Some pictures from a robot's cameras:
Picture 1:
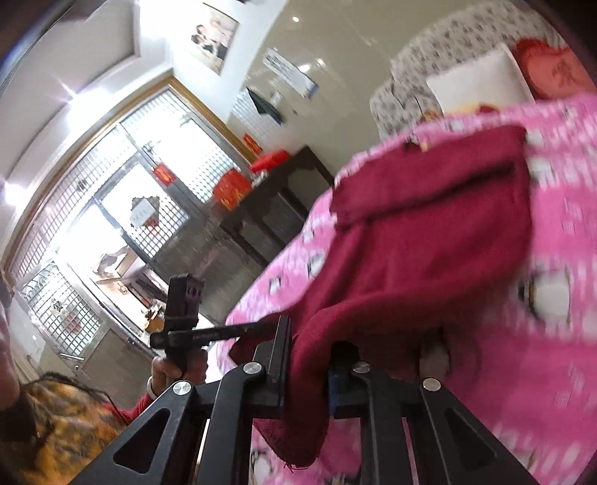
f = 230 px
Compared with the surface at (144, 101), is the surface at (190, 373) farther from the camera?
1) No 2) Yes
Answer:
1
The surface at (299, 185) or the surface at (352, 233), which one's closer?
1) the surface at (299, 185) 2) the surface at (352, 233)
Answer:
2
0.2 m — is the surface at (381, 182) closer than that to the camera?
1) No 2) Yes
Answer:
1
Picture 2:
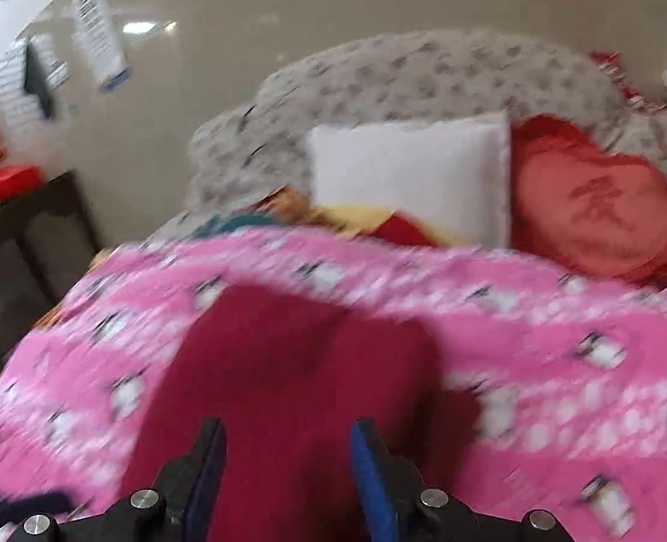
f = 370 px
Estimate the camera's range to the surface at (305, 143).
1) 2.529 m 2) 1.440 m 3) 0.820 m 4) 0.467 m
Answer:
3
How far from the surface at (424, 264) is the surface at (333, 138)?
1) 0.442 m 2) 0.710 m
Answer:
1
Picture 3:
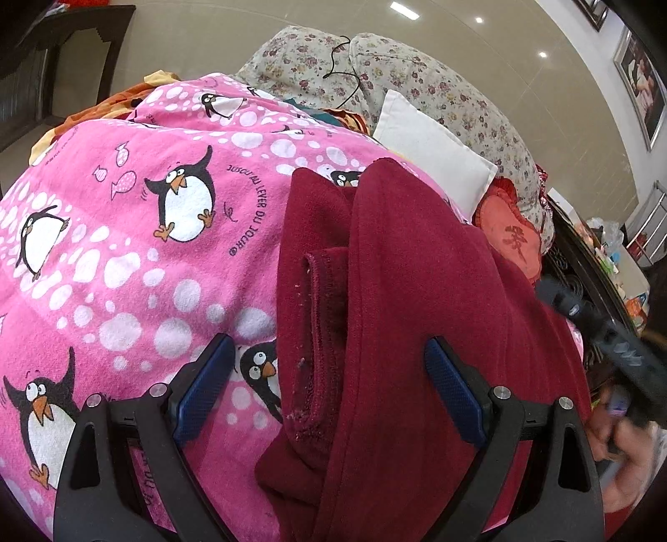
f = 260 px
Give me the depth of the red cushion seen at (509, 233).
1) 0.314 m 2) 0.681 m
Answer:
2
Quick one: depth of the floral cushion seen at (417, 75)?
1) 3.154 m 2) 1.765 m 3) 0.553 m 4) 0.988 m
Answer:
3
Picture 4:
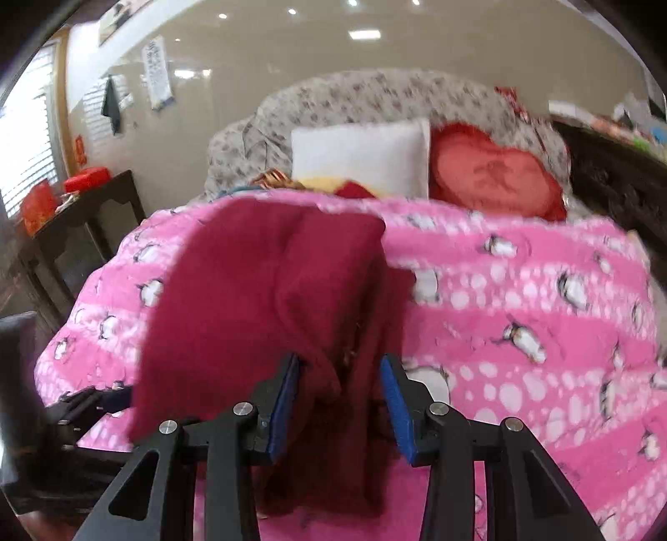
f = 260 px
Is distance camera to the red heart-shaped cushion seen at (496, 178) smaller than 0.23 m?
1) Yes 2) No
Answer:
2
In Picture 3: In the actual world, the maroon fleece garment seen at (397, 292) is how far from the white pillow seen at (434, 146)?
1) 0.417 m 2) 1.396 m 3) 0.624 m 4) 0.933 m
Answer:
3
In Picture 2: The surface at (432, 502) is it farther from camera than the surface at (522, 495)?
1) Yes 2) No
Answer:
2
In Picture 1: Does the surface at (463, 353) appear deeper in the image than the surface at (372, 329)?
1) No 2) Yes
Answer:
2
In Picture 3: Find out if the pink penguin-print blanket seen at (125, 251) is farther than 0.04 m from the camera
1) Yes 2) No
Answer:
1
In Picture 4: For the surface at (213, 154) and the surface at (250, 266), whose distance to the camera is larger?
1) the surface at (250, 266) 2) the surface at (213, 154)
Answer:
2
